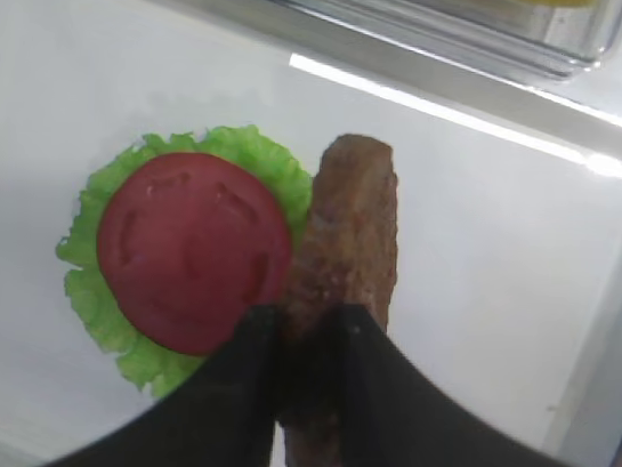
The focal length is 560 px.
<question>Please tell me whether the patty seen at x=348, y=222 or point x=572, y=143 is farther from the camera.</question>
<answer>point x=572, y=143</answer>
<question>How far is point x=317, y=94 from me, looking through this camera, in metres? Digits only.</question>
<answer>0.25</answer>
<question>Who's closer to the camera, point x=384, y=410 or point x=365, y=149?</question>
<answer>point x=384, y=410</answer>
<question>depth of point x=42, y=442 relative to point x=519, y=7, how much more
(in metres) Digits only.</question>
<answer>0.07</answer>
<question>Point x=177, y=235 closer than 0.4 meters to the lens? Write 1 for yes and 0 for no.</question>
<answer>1</answer>
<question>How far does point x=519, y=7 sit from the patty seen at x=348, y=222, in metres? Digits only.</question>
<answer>0.13</answer>
